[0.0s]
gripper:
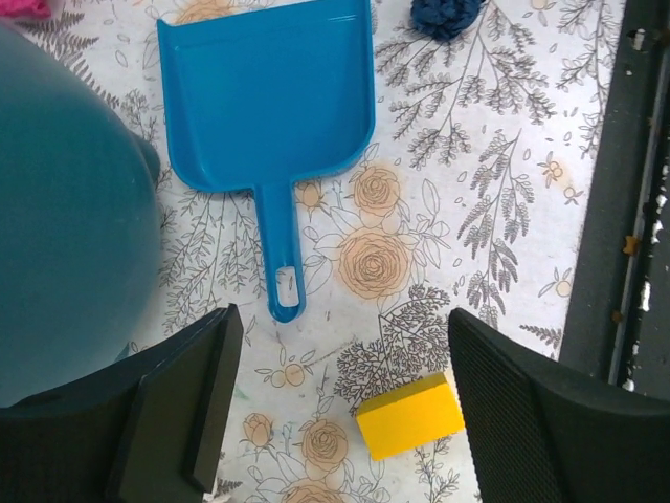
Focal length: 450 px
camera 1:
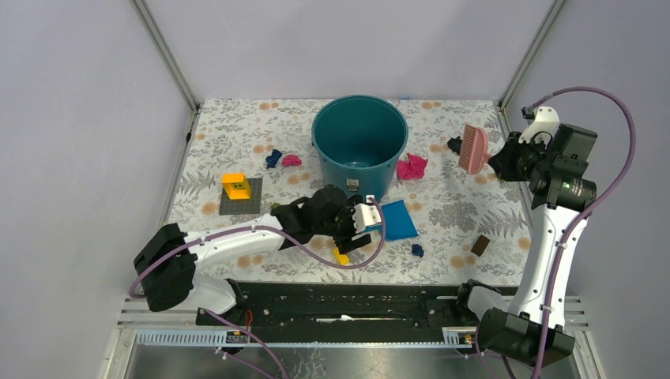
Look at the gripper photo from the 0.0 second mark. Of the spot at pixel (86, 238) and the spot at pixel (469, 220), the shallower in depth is the spot at pixel (86, 238).
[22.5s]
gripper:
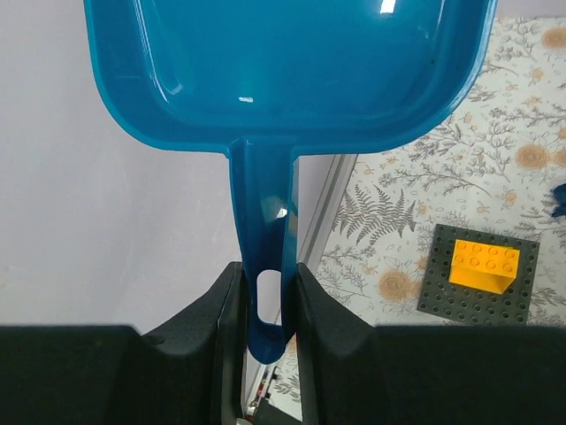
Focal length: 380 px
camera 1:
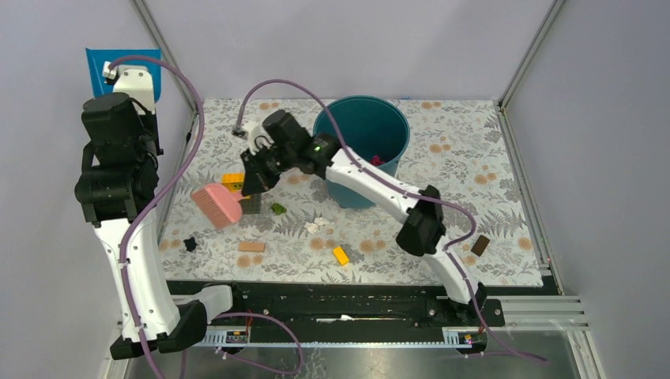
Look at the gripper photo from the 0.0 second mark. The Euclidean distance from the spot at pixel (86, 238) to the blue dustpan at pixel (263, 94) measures fourteen centimetres.
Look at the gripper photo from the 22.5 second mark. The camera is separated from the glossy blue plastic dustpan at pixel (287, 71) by twelve centimetres.
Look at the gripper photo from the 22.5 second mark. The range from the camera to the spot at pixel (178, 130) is twelve centimetres.
